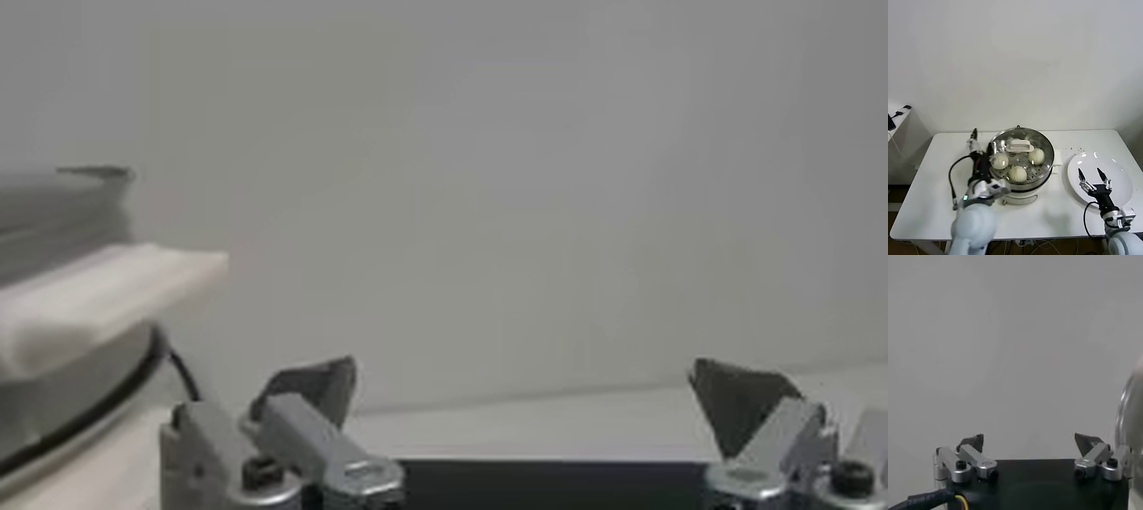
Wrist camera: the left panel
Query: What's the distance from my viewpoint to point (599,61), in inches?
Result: I'd estimate 23 in.
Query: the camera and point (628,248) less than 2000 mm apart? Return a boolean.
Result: True
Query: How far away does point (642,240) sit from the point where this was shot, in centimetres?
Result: It's roughly 62 cm from the lens.
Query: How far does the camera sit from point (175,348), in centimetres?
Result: About 67 cm from the camera.
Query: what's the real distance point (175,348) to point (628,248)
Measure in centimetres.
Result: The distance is about 34 cm.
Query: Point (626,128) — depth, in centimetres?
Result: I'd say 60 cm.
